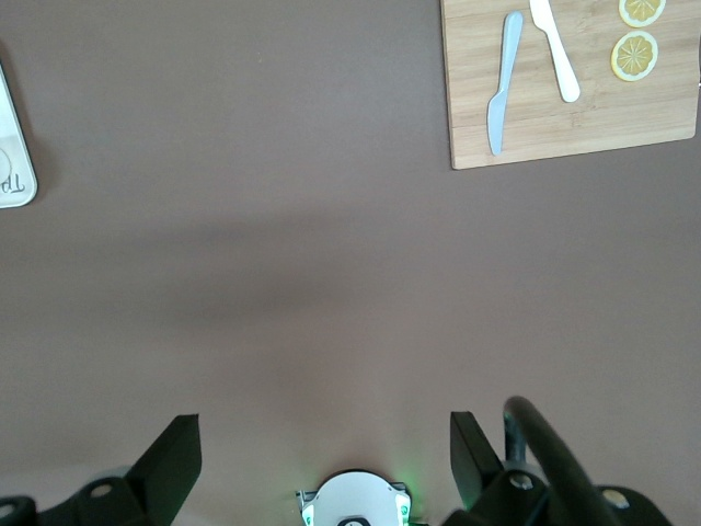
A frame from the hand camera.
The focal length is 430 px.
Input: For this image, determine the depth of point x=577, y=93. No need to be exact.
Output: 558 mm
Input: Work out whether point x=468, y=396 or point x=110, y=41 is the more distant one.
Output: point x=468, y=396
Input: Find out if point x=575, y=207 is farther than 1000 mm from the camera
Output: no
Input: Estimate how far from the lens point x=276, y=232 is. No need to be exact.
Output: 608 mm
